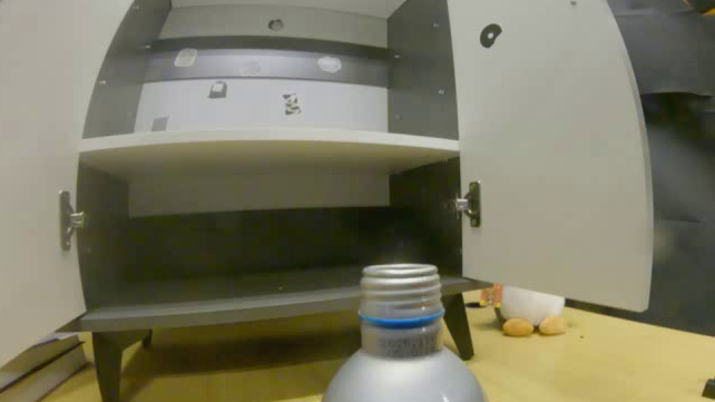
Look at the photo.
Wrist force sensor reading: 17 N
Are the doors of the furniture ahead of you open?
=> Yes, both doors are open.
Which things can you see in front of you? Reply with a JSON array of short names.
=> ["cabinet", "silver bottle", "stickers", "white rounded object with orange feet-like parts", "table"]
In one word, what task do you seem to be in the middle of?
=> Storing
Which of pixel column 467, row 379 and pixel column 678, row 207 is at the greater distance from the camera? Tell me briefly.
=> The more distant is pixel column 678, row 207.
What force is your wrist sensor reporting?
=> My wrist force sensor is reporting 17 N.
